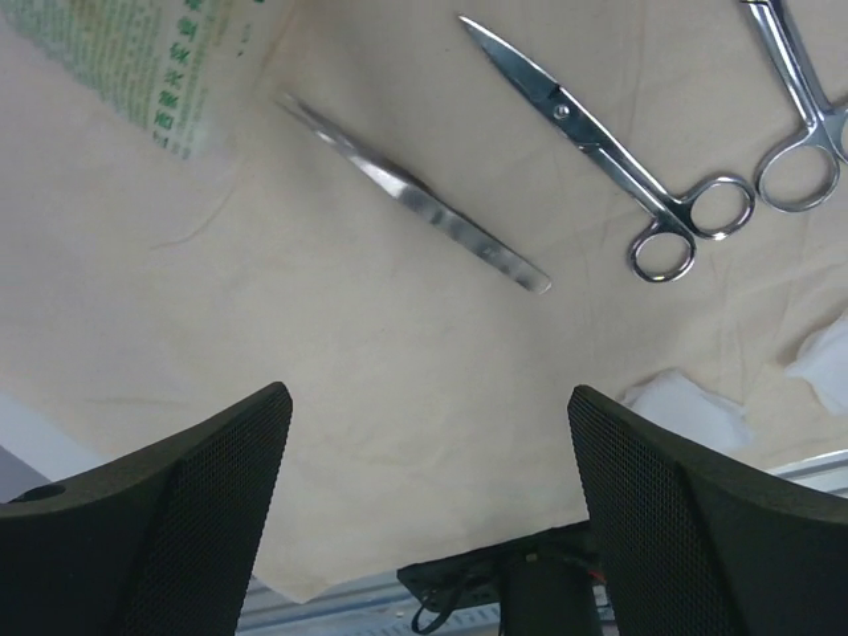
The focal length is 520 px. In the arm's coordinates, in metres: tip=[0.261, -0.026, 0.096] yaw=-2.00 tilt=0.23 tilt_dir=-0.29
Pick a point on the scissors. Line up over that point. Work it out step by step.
Scissors: pixel (669, 211)
Where the gripper would land: (437, 253)
Error right in the image ≈ 0.091 m
Error up in the image ≈ 0.021 m
Image right, in the arm's axes = (cos(yaw), sin(yaw)) = (cos(-2.00), sin(-2.00)) = (-0.416, -0.909)
Image up, in the arm's axes = (-sin(yaw), cos(yaw)) = (0.909, -0.416)
Move = error right × image right + error up × image up = 0.091 × (-0.416, -0.909) + 0.021 × (0.909, -0.416) = (-0.019, -0.091) m
New position = tip + move = (0.261, -0.026) + (-0.019, -0.091) = (0.242, -0.117) m
Distance to move = √((-0.019)² + (-0.091)²) = 0.093 m
Lined up before the move (within 0.02 m)? 0.093 ≥ 0.02, so no
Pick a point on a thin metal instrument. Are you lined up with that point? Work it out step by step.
Thin metal instrument: pixel (404, 188)
Where the gripper would land: (437, 253)
Error right in the image ≈ -0.013 m
Error up in the image ≈ 0.028 m
Image right, in the arm's axes = (cos(yaw), sin(yaw)) = (cos(-2.00), sin(-2.00)) = (-0.416, -0.909)
Image up, in the arm's axes = (-sin(yaw), cos(yaw)) = (0.909, -0.416)
Move = error right × image right + error up × image up = -0.013 × (-0.416, -0.909) + 0.028 × (0.909, -0.416) = (0.031, 0.000) m
New position = tip + move = (0.261, -0.026) + (0.031, 0.000) = (0.292, -0.026) m
Distance to move = √(0.031² + 0.000²) = 0.031 m
Lined up (within 0.02 m)? 0.031 ≥ 0.02, so no
